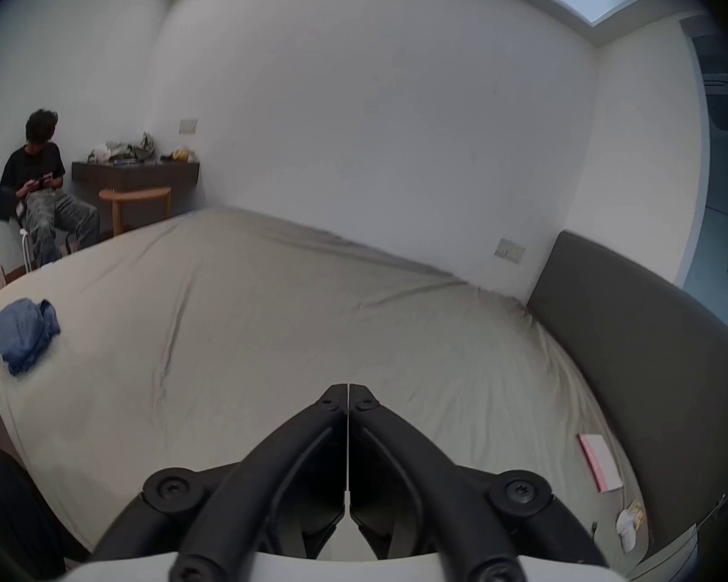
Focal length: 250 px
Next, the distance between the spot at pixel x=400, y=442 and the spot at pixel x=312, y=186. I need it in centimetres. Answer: Around 139.2 centimetres.
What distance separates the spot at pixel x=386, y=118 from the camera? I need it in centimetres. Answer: Approximately 108.0 centimetres.
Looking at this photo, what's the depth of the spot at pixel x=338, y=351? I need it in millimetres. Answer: Looks like 584 millimetres.
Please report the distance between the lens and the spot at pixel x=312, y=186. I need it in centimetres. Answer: Depth: 128.1 centimetres.
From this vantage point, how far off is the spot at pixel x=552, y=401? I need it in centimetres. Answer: About 60.1 centimetres from the camera.
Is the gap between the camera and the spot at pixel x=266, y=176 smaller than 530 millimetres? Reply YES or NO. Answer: NO.
